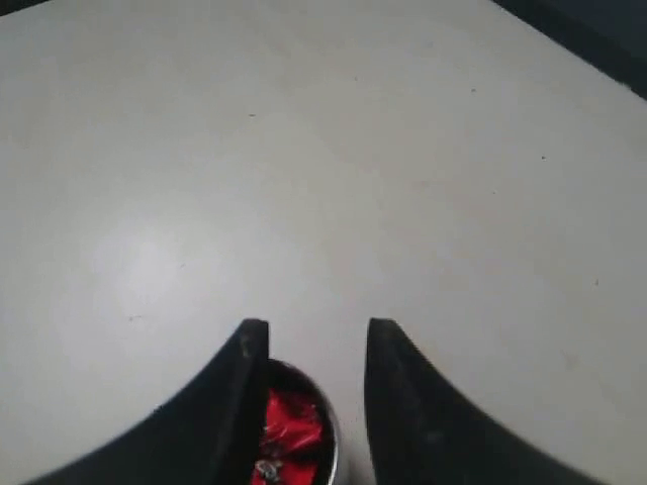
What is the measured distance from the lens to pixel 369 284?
0.980 ft

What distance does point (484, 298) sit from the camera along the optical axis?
290 millimetres

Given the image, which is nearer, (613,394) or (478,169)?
(613,394)

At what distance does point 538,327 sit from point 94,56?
1.365 feet

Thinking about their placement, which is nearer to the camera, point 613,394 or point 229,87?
point 613,394

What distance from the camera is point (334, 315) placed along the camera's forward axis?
288 millimetres

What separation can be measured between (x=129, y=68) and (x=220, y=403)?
41.7 centimetres

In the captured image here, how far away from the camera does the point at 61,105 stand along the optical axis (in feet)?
1.337

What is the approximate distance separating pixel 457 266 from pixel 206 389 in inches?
9.54

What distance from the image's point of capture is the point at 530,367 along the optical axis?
10.47 inches

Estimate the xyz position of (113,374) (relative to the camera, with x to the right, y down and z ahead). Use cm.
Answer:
(-11.3, 8.4, 27.4)

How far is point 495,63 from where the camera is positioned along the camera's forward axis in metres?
0.412

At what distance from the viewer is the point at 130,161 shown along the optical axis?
0.368 meters

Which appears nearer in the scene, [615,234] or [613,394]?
[613,394]

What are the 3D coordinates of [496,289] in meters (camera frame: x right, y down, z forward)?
(0.102, 0.040, 0.293)

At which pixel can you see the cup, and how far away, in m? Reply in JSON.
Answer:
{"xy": [329, 435], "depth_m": 0.179}

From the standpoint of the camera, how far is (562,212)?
0.323 m

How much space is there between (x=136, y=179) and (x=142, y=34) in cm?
17.9
